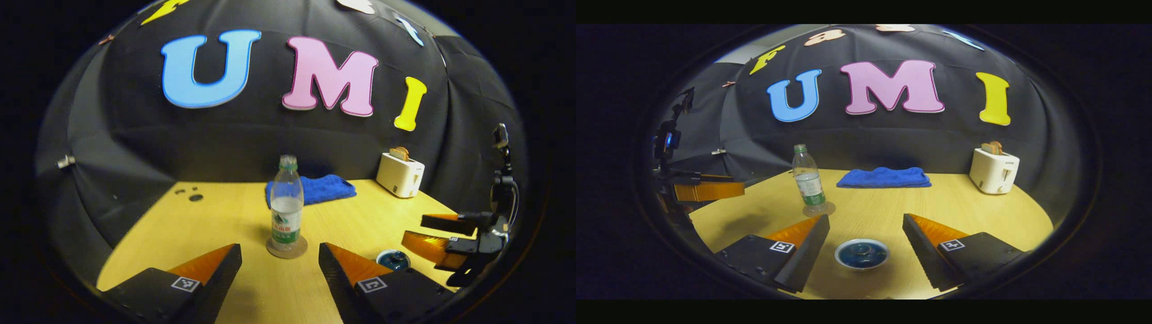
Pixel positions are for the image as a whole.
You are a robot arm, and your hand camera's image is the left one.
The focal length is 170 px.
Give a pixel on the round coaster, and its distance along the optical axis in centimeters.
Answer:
[287, 249], 33.2 centimeters

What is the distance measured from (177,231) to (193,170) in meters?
0.286

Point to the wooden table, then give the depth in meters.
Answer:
(215,225), 0.407 meters

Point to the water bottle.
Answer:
[287, 204]

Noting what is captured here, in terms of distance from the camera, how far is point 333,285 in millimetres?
96

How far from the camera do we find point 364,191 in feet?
2.221

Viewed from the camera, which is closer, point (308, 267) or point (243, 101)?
point (308, 267)

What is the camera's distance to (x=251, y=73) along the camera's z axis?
453 millimetres

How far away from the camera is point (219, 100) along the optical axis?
46.2cm

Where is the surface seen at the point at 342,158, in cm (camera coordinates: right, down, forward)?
(22.8, -1.6, 66.2)

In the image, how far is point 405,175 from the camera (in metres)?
0.557

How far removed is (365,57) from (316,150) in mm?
503

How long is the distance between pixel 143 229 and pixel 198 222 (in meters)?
0.192

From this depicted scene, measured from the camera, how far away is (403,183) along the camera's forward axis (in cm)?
57.1

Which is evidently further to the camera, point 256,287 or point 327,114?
point 327,114

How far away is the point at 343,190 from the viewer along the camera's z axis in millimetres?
611

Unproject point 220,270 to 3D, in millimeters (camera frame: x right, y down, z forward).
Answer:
(-51, 96, 94)

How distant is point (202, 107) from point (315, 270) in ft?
2.001

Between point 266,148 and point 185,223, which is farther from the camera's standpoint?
point 266,148

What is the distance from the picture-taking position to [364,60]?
1.606 feet
